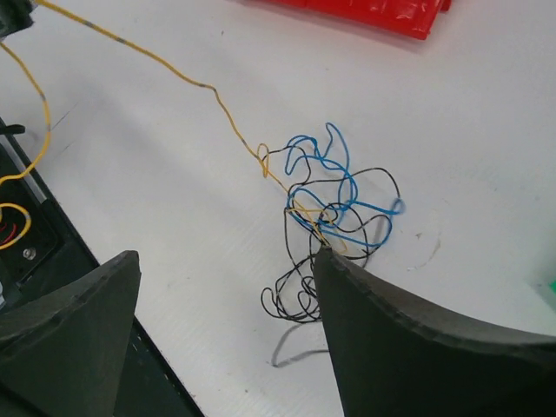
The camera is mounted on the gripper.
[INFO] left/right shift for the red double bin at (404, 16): Right by 0.156 m
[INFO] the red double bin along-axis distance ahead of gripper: 0.261 m
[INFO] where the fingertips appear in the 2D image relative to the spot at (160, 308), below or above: Above
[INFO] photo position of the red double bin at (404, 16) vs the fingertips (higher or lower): Higher
